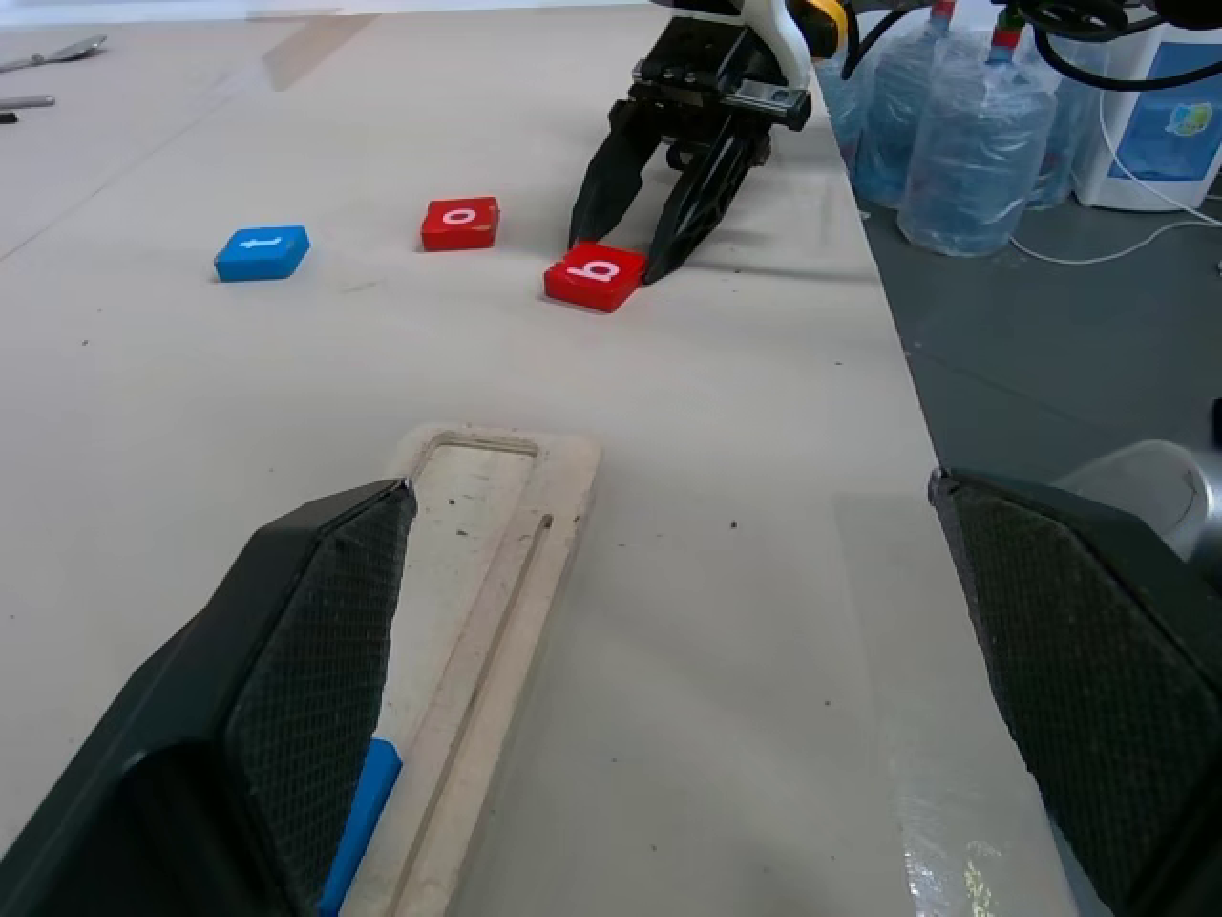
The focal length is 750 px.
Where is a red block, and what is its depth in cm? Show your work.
Location: (596, 276)
Endpoints: (557, 265), (636, 287)
Size in pixels = √((636 - 557)² + (287 - 265)²) = 82 px
Physical size ≈ 3.2 cm
Depth = focal length · physical size / size in pixels = 750 · 3.2 / 82 = 29.3 cm
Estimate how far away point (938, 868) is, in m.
0.14
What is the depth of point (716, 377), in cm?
25.1
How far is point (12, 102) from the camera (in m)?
0.53
